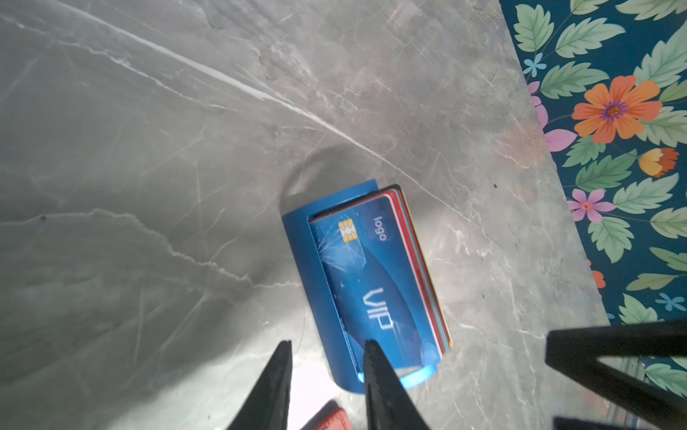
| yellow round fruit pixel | No yellow round fruit visible |
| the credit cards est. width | 0.054 metres |
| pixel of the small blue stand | 301,256 |
